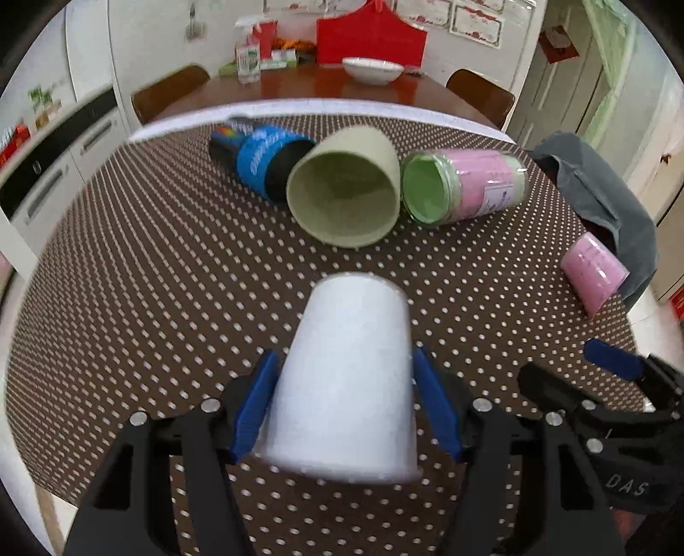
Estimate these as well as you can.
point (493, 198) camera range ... 20.0 cm
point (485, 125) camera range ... 44.9 cm
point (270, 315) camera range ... 17.0 cm
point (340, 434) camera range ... 7.5 cm
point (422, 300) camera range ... 18.5 cm
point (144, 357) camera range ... 14.2 cm
